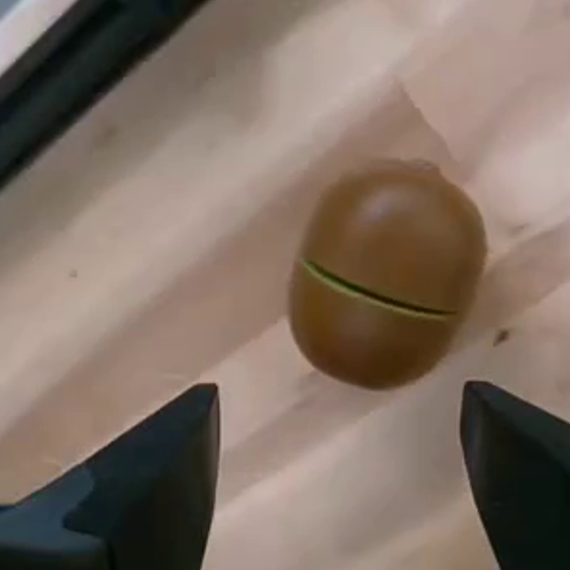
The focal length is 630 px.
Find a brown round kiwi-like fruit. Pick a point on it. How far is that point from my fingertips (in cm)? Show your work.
Where the fingertips would meet: pixel (350, 409), depth ≈ 10.9 cm
Brown round kiwi-like fruit: pixel (395, 241), depth ≈ 16.2 cm
Ahead = object depth - fingertip depth = 16.2 - 10.9 = 5.3 cm
Right of the fingertips ≈ 1.7 cm
Down from the fingertips ≈ -3.4 cm
Straight-line distance = √(ahead² + right² + down²) = √(5.3² + 1.7² + (-3.4)²) = 6.5 cm
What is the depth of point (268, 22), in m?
0.20
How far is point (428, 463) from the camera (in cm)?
21.6
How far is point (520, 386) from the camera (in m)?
0.21
